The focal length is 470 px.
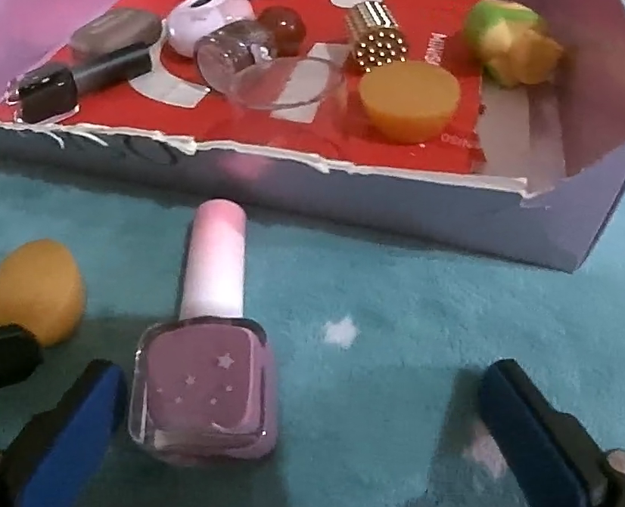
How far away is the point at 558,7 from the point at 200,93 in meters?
0.185

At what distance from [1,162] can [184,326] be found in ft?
0.521

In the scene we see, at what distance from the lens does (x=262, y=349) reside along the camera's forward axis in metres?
0.111

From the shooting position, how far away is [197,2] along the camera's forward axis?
21.4 cm

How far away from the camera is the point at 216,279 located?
126 mm

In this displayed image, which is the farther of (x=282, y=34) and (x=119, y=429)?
(x=282, y=34)

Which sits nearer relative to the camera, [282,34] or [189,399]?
[189,399]

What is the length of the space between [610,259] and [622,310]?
19mm

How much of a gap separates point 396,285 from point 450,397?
3.7 centimetres

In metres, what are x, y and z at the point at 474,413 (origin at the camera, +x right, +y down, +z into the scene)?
(0.042, 0.042, 0.111)

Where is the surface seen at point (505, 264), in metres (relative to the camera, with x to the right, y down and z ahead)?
(0.060, 0.004, 0.136)

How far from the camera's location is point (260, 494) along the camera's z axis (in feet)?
0.343

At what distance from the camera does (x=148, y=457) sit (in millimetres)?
111

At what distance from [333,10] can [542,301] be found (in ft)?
0.647

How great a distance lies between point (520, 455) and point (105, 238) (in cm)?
14.7

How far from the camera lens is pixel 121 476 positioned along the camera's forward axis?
108 millimetres

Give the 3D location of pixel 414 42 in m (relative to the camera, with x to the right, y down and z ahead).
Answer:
(0.051, -0.104, 0.208)

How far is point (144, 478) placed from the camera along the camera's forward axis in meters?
0.108

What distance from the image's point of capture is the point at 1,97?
0.226 metres

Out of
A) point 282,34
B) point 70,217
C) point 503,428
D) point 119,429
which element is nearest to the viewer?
point 503,428

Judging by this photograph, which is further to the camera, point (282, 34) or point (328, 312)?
point (282, 34)

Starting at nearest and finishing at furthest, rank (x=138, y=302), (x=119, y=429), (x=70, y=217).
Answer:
1. (x=119, y=429)
2. (x=138, y=302)
3. (x=70, y=217)

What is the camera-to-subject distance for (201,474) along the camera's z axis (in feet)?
0.355
